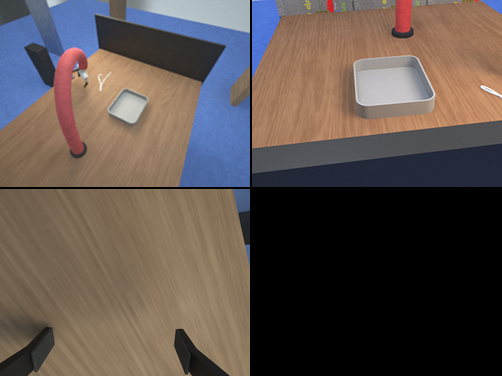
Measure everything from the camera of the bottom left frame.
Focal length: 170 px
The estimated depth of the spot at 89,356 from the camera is 159 mm.
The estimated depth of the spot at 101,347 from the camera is 162 mm.
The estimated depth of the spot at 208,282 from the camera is 190 mm.
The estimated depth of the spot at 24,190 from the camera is 118 mm.
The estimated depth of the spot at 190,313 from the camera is 190 mm.
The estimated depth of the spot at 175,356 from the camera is 195 mm.
